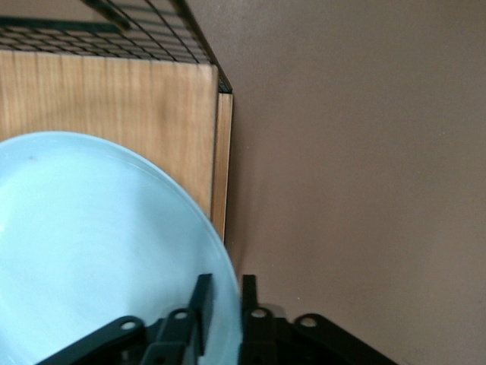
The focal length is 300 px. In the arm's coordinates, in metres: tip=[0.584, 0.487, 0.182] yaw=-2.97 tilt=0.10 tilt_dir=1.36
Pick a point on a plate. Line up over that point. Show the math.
Plate: pixel (105, 241)
Where the gripper would land: (225, 290)
Gap right in the image ~ -0.068 m
Gap up in the image ~ 0.027 m
Image right, in the arm's axes = (cos(yaw), sin(yaw)) = (cos(-2.97), sin(-2.97)) = (-0.985, -0.171)
Image up, in the arm's axes = (-sin(yaw), cos(yaw)) = (0.171, -0.985)
Move = gap right * image right + gap up * image up = -0.068 * (-0.985, -0.171) + 0.027 * (0.171, -0.985) = (0.072, -0.015) m
Goal = tip + move = (0.584, 0.487) + (0.072, -0.015) = (0.656, 0.472) m
Distance to move = sqrt(0.072**2 + (-0.015)**2) = 0.074 m
Lined up to begin with (within 0.02 m)? 0.074 >= 0.02, so no
